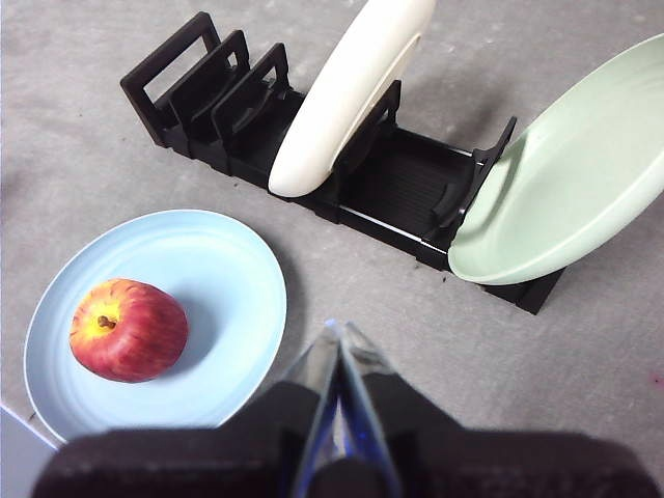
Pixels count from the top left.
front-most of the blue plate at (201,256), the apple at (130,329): The apple
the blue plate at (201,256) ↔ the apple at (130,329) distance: 4.3 inches
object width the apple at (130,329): 3.0 inches
